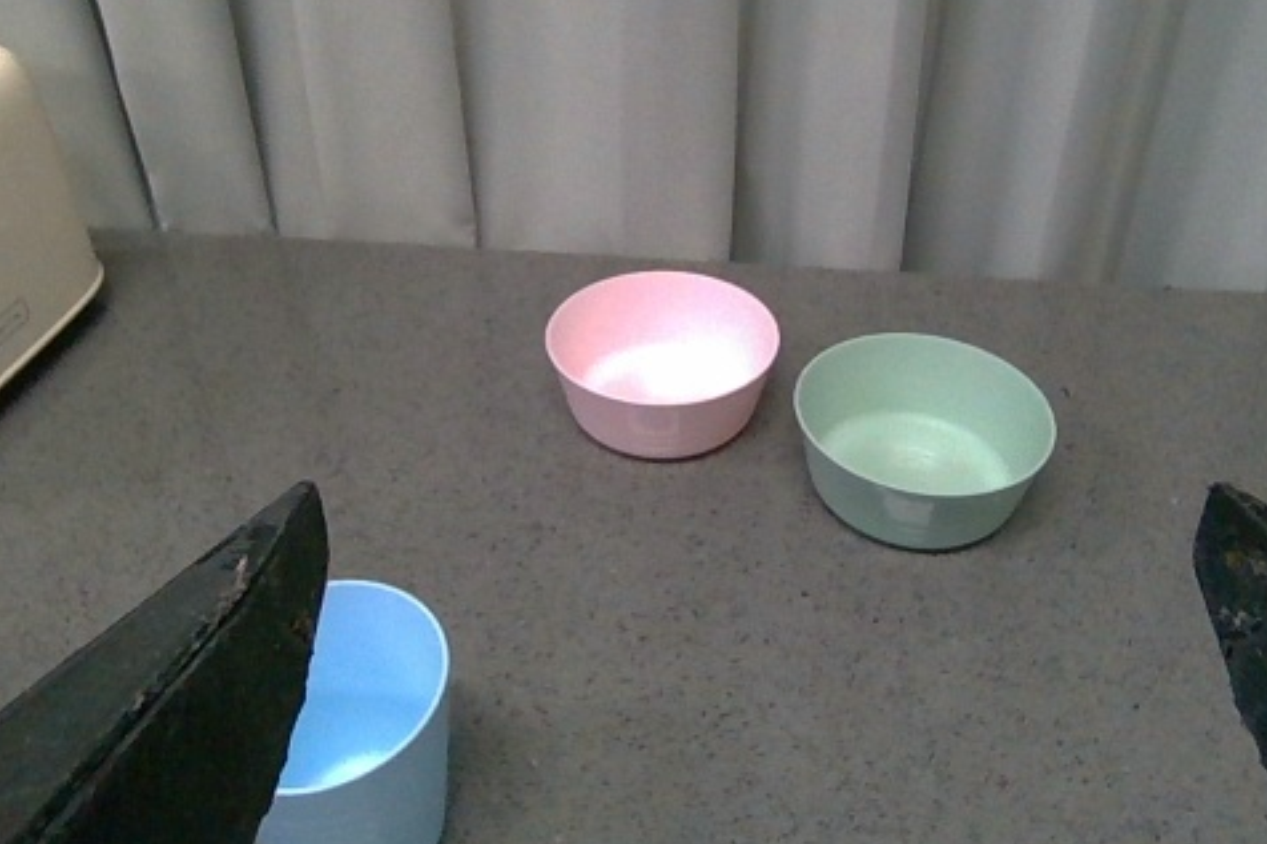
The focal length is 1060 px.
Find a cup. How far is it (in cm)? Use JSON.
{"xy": [352, 821], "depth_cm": 30.3}
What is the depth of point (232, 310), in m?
0.651
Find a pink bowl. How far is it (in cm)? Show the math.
Pixel: (661, 352)
Edges: (554, 366), (770, 366)
Apparent size = 770 - 554 = 216 px
Real size: about 11.2 cm
Depth = focal length * real size / apparent size = 1060 * 11.2 / 216 = 55.0 cm
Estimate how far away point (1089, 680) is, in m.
0.412
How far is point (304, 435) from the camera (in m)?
0.548
